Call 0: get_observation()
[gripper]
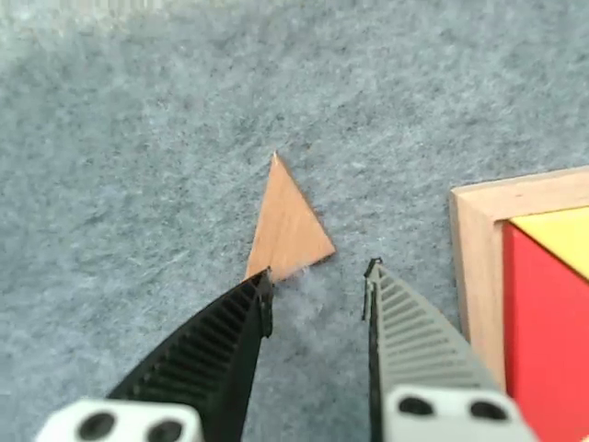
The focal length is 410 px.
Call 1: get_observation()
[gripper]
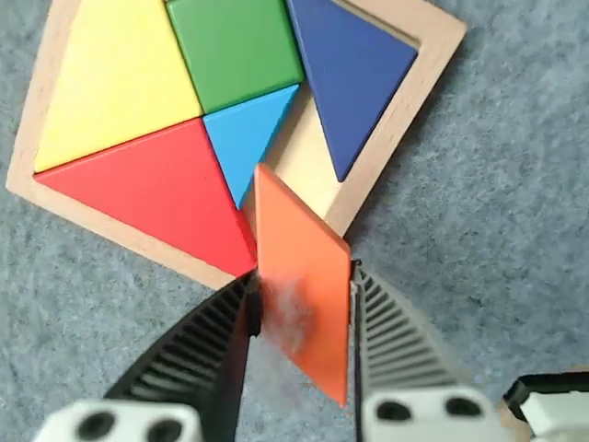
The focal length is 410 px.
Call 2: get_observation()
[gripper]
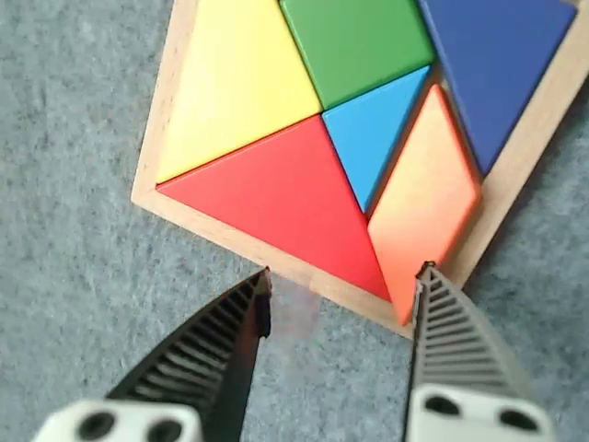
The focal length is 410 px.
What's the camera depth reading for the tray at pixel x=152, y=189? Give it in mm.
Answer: Somewhere near 157 millimetres.
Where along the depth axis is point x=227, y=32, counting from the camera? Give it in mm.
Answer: Approximately 132 millimetres.
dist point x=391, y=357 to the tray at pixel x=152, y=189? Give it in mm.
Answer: It's about 109 millimetres.
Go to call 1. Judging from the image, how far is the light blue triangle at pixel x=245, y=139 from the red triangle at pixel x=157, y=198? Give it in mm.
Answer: My estimate is 40 millimetres.
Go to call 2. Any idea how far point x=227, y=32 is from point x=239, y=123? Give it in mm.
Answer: About 28 millimetres apart.
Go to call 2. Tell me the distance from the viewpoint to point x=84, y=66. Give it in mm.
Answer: The depth is 163 millimetres.
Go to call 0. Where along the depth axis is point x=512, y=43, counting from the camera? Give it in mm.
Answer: Around 111 millimetres.
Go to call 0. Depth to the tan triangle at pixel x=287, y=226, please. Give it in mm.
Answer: Roughly 129 millimetres from the viewpoint.
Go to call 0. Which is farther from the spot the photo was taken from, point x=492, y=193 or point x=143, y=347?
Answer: Point x=143, y=347, by depth.
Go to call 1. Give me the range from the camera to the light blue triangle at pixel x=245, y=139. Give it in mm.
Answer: Close to 140 millimetres.
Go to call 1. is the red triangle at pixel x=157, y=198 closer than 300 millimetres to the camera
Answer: Yes.
